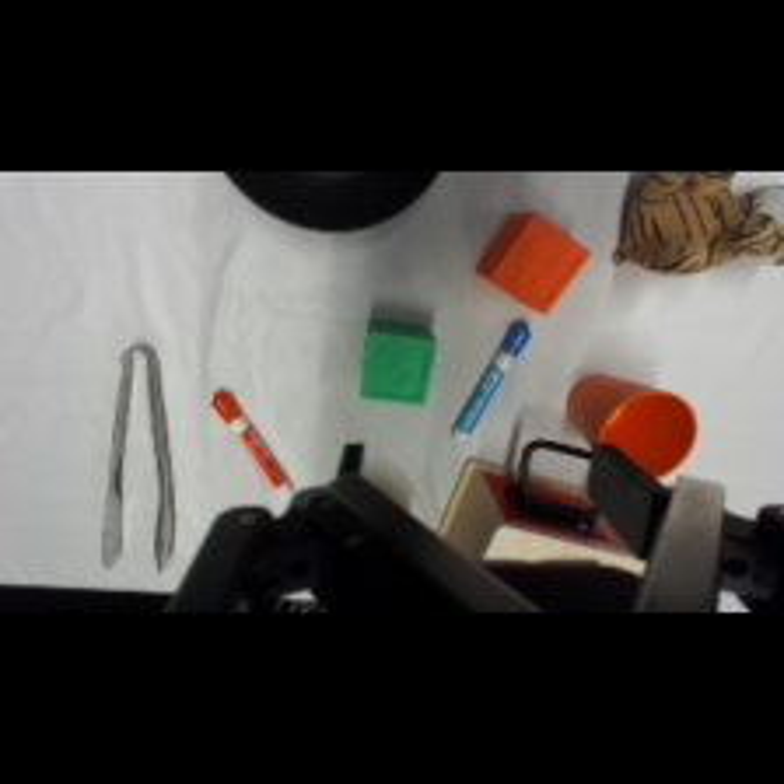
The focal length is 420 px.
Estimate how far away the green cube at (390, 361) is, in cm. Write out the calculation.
Actual size ~ 5.4 cm
Endpoints: (366, 359), (432, 367)
Size in the image = sqrt((432 - 366)**2 + (367 - 359)**2) = 66 px
Distance = focal length * actual size / size in the image = 420 * 5.4 / 66 = 34.4 cm
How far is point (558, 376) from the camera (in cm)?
40.4
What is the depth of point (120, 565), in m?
0.455
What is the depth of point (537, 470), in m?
0.438
